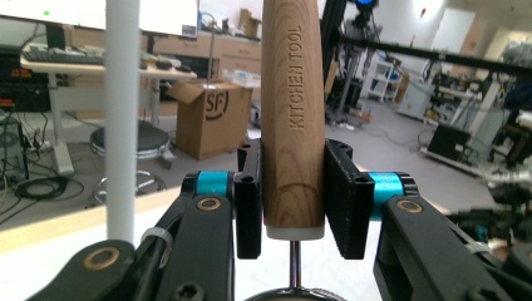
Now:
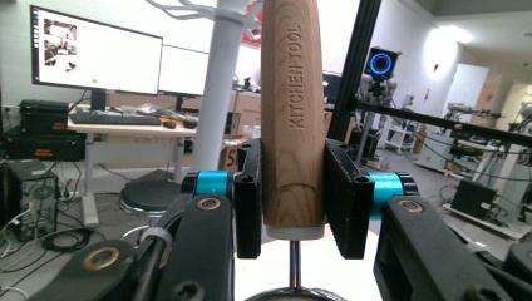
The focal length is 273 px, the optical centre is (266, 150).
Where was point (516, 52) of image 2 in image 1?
out of view
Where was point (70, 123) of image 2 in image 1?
[24, 61]
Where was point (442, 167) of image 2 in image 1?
[421, 114]
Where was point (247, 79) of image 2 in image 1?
[225, 21]
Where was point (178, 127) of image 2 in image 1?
[151, 68]
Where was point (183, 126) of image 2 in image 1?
[156, 67]
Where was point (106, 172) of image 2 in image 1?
[78, 123]
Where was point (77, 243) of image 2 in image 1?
[53, 191]
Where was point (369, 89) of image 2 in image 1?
[353, 21]
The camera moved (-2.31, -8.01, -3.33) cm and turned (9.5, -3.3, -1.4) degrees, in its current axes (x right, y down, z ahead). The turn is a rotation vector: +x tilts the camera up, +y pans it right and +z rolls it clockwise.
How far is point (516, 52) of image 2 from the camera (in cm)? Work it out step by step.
Same point in image 1: out of view, so can't triangulate
Depth ~ 505.6 cm
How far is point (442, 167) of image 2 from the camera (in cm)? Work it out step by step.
Same point in image 1: (421, 114)
Lens distortion: small
Corrected for the turn = (421, 114) rotated by (-9.5, 3.3, 1.4) degrees = (442, 163)
Disparity in y = 163 - 167 = -4 px, too small to triangulate
Depth ~ 555.6 cm
